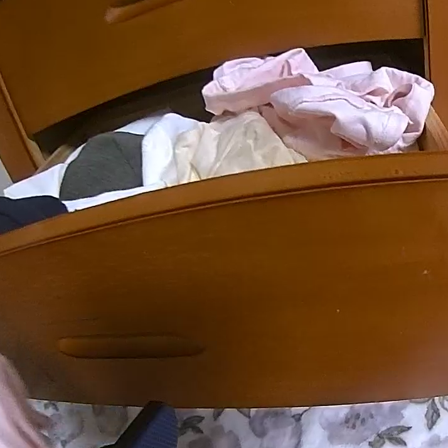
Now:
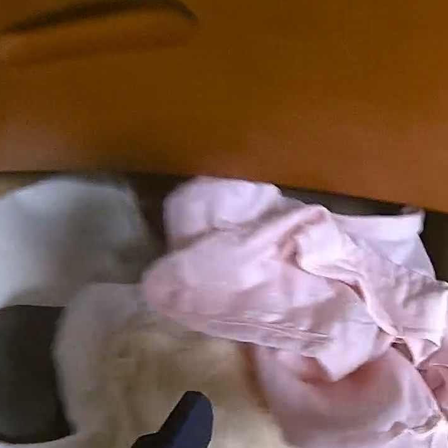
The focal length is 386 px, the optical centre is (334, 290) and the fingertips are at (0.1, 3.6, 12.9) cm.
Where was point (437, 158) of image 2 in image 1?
[350, 11]
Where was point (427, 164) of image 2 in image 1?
[346, 17]
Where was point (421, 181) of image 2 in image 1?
[346, 27]
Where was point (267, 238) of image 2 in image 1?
[272, 63]
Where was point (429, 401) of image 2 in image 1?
[379, 101]
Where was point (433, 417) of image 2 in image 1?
[386, 105]
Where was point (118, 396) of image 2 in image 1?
[185, 163]
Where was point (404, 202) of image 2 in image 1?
[342, 42]
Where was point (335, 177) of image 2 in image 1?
[299, 40]
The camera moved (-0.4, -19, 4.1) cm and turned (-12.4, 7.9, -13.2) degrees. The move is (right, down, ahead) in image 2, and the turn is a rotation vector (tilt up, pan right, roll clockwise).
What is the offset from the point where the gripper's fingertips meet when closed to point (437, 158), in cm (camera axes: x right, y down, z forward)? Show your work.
In image 1: (350, 11)
Lens distortion: too large to triangulate
Estimated depth ≈ 13.7 cm
Right of the camera ≈ 3.9 cm
Down from the camera ≈ -5.0 cm
From the fingertips = (right, down, depth) - fingertips = (3.9, -5.0, 13.7) - (0.1, 3.6, 12.9) = (3.8, -8.6, 0.8) cm
Between the fingers? no
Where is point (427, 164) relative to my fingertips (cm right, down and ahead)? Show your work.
In image 1: (346, 17)
Lens distortion: too large to triangulate
Estimated depth ≈ 14.0 cm
Right of the camera ≈ 3.6 cm
Down from the camera ≈ -4.8 cm
From the fingertips = (right, down, depth) - fingertips = (3.6, -4.8, 14.0) - (0.1, 3.6, 12.9) = (3.5, -8.4, 1.1) cm
Between the fingers? no
